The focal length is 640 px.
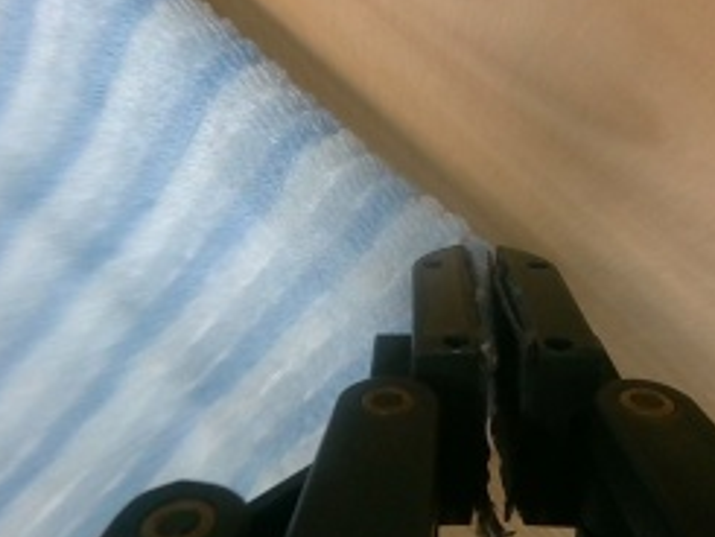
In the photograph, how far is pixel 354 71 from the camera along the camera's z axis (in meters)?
0.153

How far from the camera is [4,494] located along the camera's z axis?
15.0 cm

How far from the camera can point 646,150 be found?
0.483ft

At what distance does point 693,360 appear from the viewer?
5.72 inches

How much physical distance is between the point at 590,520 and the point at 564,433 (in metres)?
0.011

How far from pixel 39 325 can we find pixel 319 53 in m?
0.091

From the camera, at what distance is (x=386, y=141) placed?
0.498 ft

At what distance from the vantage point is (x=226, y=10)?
15.6 centimetres

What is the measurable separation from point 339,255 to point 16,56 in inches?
3.29

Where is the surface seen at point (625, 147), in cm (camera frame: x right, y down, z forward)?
(6.5, -2.9, 14.7)

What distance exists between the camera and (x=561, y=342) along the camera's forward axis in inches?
3.08

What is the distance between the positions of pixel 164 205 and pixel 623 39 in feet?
0.376

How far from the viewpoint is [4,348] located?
0.154 m

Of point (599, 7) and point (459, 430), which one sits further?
point (599, 7)

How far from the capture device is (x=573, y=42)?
149 millimetres

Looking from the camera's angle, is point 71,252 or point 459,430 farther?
point 71,252

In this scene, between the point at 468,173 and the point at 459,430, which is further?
the point at 468,173

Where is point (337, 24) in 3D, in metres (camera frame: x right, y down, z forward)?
(-0.004, -0.058, 0.154)

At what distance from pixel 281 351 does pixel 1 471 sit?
6.9cm

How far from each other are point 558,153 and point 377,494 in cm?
11.3

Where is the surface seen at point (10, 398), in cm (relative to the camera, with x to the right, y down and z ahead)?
(-7.9, 3.0, 15.2)
